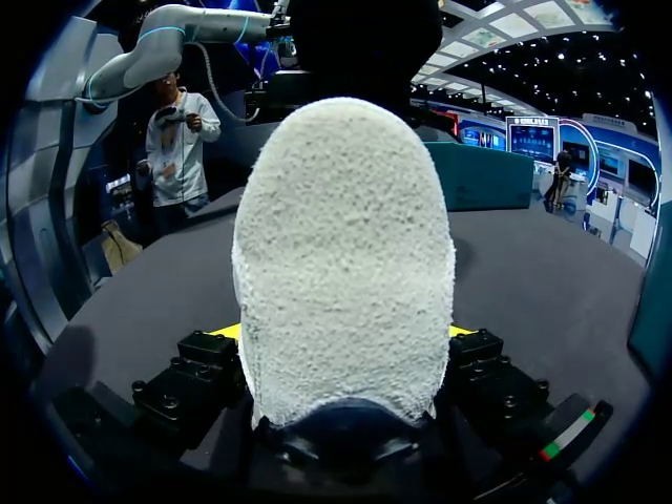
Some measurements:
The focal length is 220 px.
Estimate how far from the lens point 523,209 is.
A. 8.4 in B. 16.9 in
B. 16.9 in
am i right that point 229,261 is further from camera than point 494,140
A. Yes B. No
B. No
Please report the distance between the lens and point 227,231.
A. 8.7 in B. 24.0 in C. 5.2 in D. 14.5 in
D. 14.5 in
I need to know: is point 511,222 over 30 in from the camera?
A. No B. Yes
A. No
